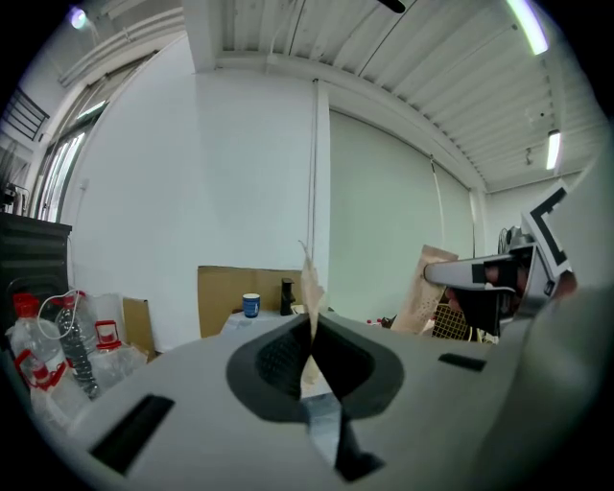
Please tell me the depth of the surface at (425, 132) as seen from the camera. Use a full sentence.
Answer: In this image, the depth of the surface at (425, 132) is roughly 131.6 cm.
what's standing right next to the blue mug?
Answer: a dark, upright cylindrical object
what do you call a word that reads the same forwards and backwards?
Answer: a palindrome
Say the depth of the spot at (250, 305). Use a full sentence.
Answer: Looking through the camera, the spot at (250, 305) is about 55.0 cm away.
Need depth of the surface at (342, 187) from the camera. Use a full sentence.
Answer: The estimated depth of the surface at (342, 187) from the camera is 107.7 cm.
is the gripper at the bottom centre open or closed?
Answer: closed, pinching something thin
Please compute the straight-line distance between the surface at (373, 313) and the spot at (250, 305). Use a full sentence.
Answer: The segment joining the surface at (373, 313) and the spot at (250, 305) has a length of 100.1 cm.
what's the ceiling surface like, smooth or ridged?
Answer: It's ridged, with long parallel lines running across white panels.
